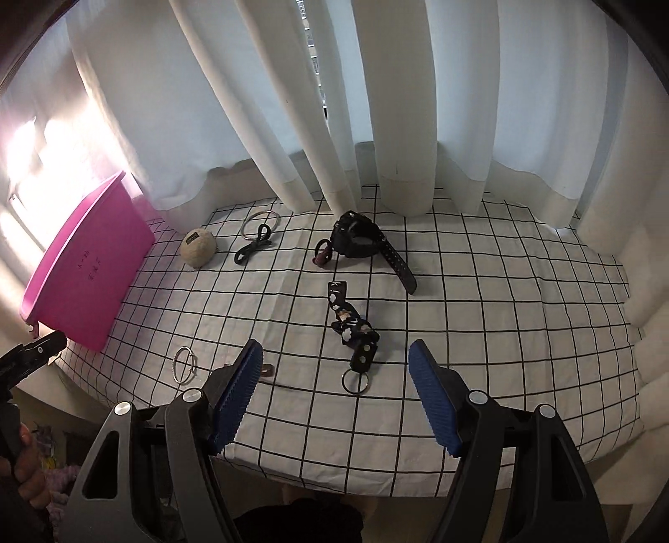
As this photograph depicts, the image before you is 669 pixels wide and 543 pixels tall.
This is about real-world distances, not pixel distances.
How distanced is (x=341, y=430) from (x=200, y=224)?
459mm

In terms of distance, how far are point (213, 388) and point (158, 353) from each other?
1.111ft

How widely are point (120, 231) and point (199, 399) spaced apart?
51.6 centimetres

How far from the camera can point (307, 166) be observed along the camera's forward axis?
1.371 ft

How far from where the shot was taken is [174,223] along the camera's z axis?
45.6 cm

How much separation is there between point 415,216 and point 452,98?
193mm

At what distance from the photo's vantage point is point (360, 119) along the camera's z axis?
1.115 ft

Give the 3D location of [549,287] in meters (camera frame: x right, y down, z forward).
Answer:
(0.300, 0.003, 0.271)

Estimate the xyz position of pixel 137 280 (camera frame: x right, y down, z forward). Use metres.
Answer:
(-0.417, -0.010, 0.424)

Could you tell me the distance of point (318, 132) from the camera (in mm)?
264

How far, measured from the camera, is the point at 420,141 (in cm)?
27.8

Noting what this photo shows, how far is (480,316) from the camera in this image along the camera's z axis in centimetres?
27.3

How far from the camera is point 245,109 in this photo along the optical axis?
0.26 meters

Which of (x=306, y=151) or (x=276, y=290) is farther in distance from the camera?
(x=276, y=290)

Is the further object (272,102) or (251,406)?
(272,102)

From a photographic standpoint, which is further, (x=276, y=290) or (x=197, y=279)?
(x=197, y=279)

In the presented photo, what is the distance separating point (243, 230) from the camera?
0.43m

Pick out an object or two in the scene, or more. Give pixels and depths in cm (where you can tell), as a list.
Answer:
- metal ring (356,382)
- black watch (360,242)
- black cord (251,249)
- small purple ring (322,255)
- silver hoop (259,224)
- patterned strap keychain (351,326): 27.1 cm
